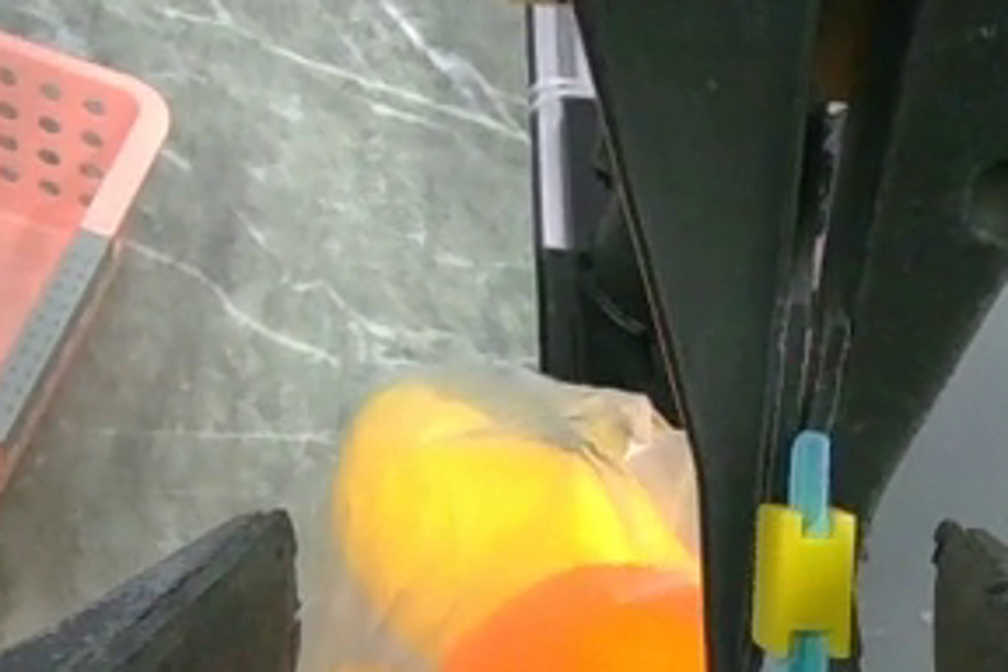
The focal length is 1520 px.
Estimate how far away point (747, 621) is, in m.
0.168
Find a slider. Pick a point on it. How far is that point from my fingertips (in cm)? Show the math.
Where the fingertips would meet: pixel (609, 551), depth ~ 14.9 cm
Slider: pixel (796, 579), depth ~ 15.5 cm
Forward = object depth - fingertip depth = 15.5 - 14.9 = 0.6 cm
Right of the fingertips ~ 1.9 cm
Down from the fingertips ~ 0.4 cm
Total distance = sqrt(forward**2 + right**2 + down**2) = sqrt(0.6**2 + 1.9**2 + 0.4**2) = 2.0 cm
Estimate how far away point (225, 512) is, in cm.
51.6
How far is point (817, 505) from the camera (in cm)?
15.4
